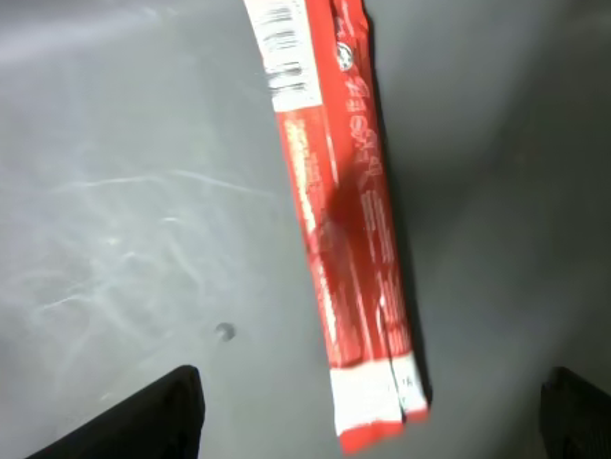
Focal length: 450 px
Based on the image, should the gripper go right or left to line up with the red candy bag seen at (307, 18)?
left
Hey, is the white barcode label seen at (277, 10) off to the right of your fingertips? Yes or no?
no
Can you tell me whether moving the gripper 1 in forward would leave its fingertips short of the white barcode label? Yes or no?
yes
